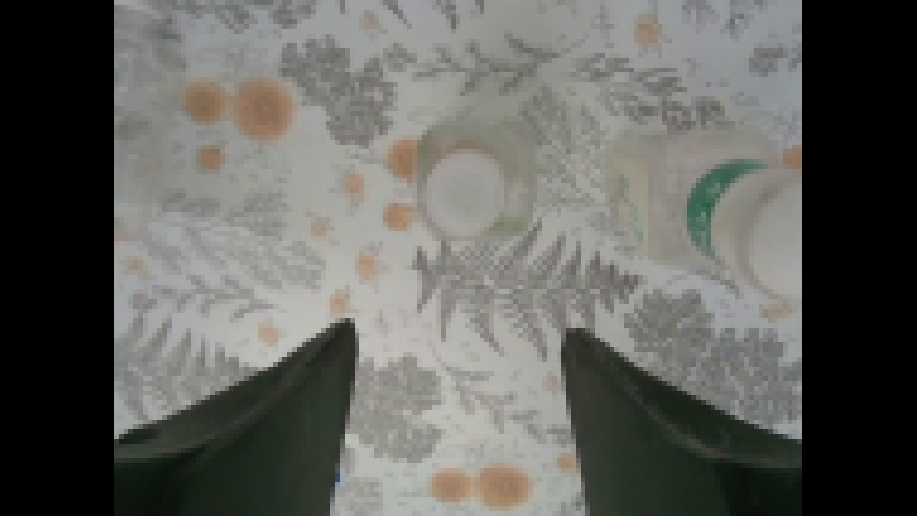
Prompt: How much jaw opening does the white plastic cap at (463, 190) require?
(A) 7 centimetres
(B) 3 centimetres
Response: B

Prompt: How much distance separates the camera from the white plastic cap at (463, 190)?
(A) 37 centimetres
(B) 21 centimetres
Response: B

